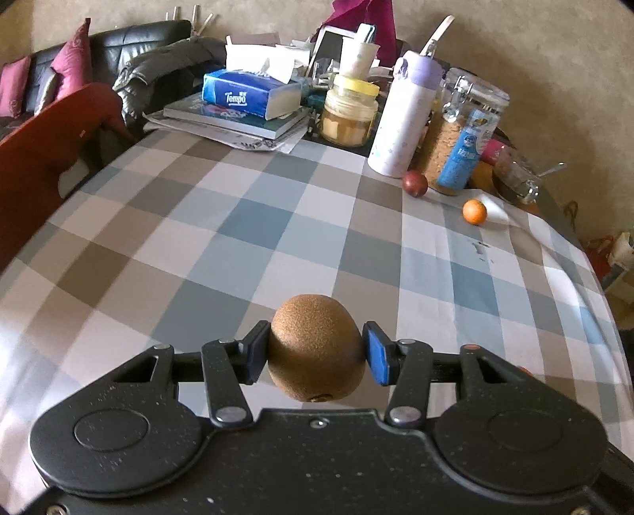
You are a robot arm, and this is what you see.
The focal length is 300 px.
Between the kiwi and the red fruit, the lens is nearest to the kiwi.
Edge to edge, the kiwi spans 4.3 cm.
